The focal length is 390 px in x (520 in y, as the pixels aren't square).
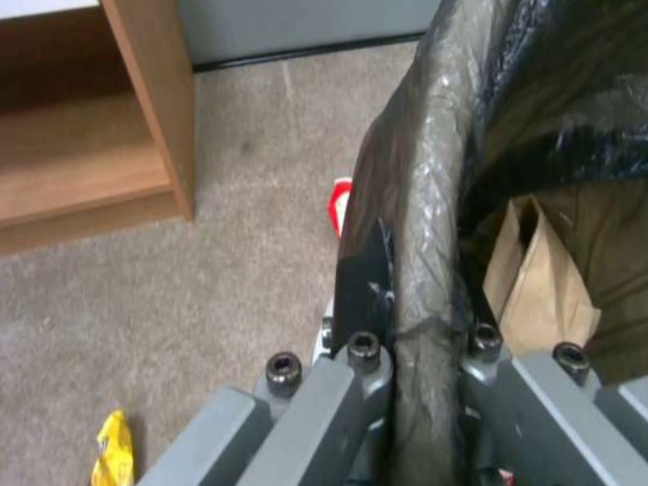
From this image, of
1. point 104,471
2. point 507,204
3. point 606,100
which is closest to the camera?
point 606,100

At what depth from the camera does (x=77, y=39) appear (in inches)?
29.80

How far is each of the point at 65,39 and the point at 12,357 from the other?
1.475 feet

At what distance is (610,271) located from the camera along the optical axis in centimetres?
26.1

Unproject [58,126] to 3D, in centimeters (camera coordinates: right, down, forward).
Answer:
(-43.9, -14.5, 67.7)

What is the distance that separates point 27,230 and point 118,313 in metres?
0.182

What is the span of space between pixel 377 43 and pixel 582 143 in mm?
729

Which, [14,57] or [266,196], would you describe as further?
[14,57]

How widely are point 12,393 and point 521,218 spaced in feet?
2.036

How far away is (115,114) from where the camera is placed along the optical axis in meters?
0.686

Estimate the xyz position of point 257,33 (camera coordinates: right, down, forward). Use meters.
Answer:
(-0.136, -0.323, 0.827)

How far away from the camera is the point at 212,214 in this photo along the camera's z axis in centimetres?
66.1

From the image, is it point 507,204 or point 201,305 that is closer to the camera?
point 507,204

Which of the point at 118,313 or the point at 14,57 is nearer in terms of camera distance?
the point at 118,313

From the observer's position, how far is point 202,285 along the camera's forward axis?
59.5cm

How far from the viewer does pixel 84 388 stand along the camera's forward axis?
52.9cm

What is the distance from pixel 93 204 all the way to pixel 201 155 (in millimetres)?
192

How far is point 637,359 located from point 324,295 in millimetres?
389

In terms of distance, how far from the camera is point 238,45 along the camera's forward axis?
838mm

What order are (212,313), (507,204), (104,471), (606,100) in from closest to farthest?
1. (606,100)
2. (507,204)
3. (104,471)
4. (212,313)

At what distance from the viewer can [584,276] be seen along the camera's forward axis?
0.268m

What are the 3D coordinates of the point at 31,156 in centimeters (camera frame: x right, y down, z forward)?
(-46.0, -10.2, 64.4)

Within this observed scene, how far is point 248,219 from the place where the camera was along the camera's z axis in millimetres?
652
